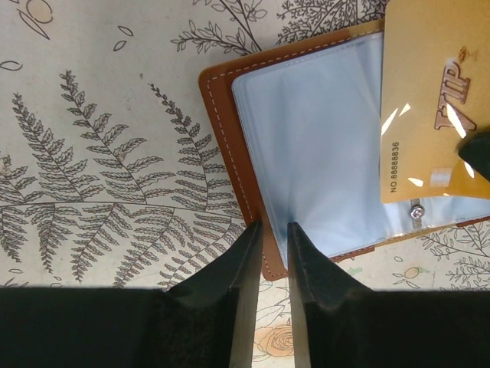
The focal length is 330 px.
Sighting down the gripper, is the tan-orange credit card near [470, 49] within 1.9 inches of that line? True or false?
False.
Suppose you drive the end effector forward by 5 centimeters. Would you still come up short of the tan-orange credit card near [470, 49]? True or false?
False.
